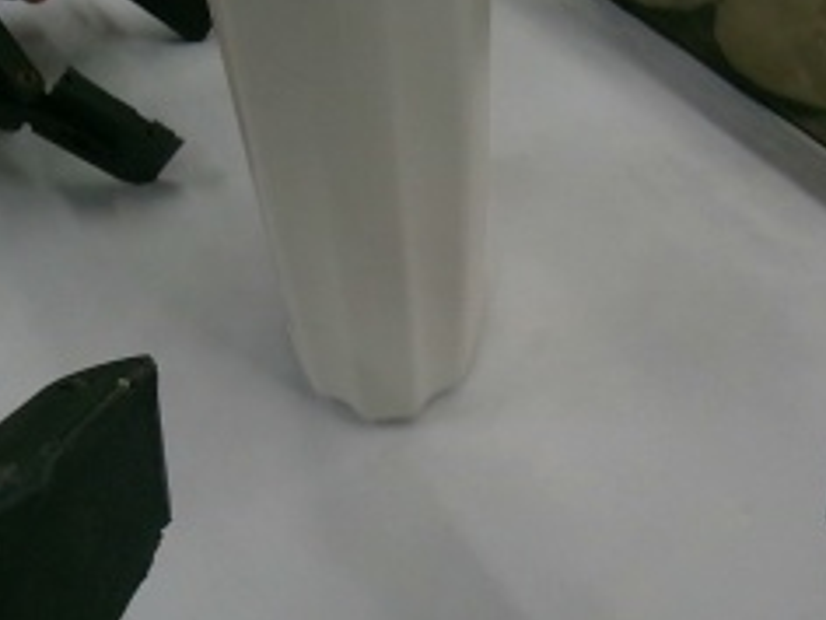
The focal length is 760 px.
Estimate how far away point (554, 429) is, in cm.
19.9
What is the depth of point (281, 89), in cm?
13.7
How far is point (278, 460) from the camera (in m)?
0.20
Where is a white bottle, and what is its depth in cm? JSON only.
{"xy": [348, 5], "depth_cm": 12.6}
